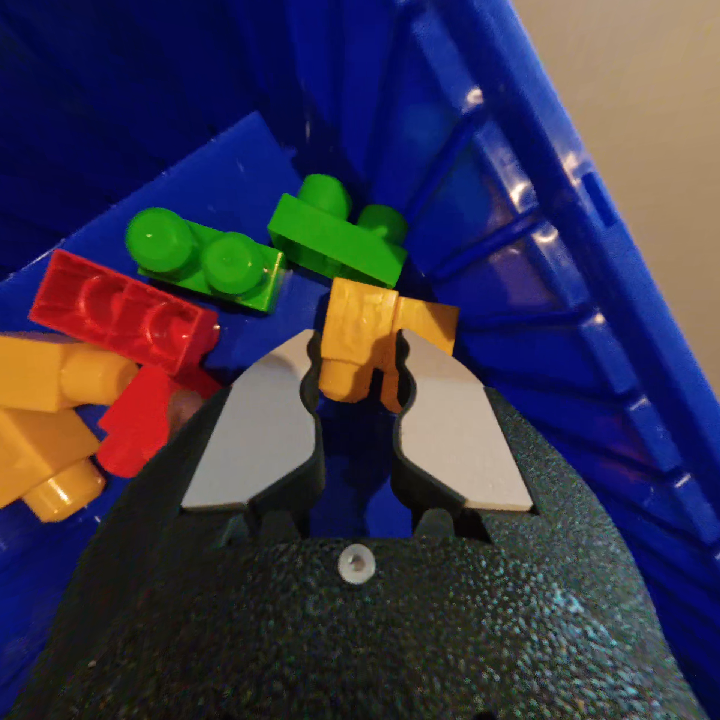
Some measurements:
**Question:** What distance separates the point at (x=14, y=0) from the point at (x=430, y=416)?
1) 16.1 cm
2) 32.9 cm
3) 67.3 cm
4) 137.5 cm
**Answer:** 1

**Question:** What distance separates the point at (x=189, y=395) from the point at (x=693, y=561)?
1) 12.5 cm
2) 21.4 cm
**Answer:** 2

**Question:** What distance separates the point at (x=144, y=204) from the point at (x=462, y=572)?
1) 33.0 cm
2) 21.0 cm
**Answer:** 2

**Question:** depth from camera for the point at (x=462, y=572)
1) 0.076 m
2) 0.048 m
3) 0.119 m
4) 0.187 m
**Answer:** 2

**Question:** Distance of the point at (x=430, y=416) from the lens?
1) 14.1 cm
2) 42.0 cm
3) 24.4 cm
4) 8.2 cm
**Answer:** 4

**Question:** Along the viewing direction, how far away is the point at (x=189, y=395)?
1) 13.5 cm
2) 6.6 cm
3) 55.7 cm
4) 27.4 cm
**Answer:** 1

